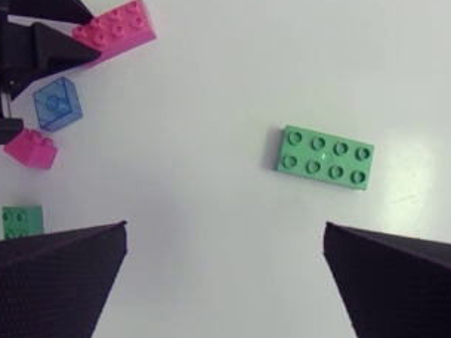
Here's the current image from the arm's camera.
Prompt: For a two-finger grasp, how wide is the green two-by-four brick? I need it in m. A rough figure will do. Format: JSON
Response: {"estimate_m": 0.03}

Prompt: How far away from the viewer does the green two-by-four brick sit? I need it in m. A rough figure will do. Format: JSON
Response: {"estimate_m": 0.22}

